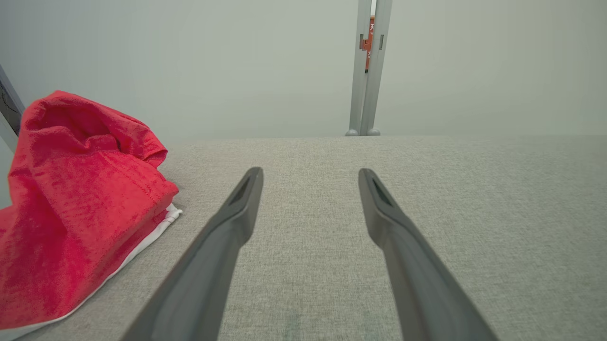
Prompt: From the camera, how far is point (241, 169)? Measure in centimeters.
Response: It's 30.7 cm away.

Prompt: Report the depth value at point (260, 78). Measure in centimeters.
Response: 62.9 cm, roughly.

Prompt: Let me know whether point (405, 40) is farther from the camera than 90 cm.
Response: no

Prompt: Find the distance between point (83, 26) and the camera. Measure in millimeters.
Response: About 545 mm.

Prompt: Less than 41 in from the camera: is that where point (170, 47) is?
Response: yes

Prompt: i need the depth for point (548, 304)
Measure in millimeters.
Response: Point (548, 304) sits about 152 mm away.

